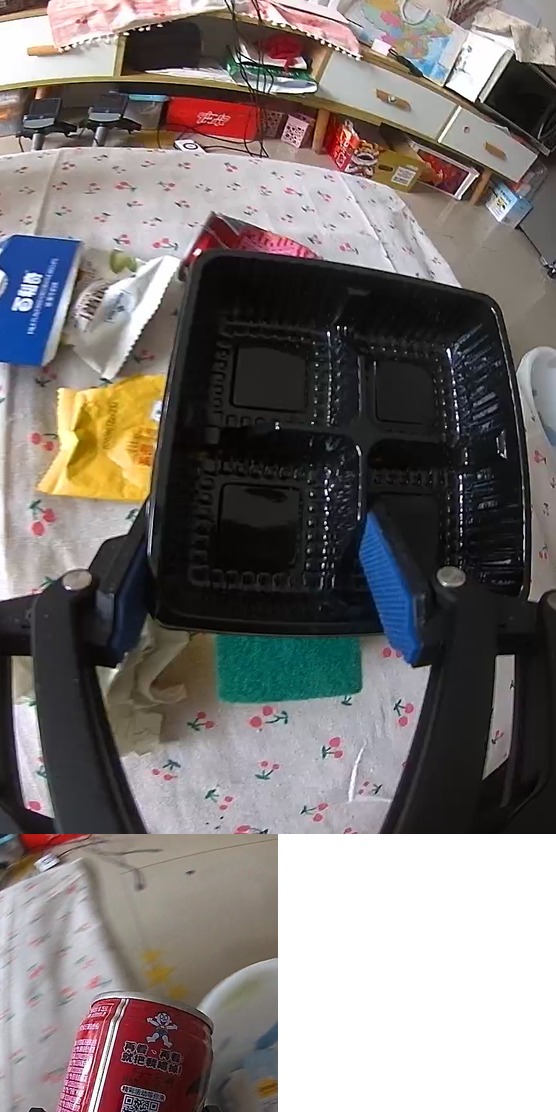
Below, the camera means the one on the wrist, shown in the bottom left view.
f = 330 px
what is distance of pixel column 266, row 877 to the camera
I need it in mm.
806 mm, roughly.
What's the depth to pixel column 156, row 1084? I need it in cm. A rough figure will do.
Maybe 9 cm.
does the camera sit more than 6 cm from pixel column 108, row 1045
yes
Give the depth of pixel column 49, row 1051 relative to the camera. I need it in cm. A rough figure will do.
Maybe 25 cm.
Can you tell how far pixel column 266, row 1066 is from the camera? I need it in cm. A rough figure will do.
Estimated at 36 cm.
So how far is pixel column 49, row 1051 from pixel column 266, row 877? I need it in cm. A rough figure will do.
Best guess: 77 cm.
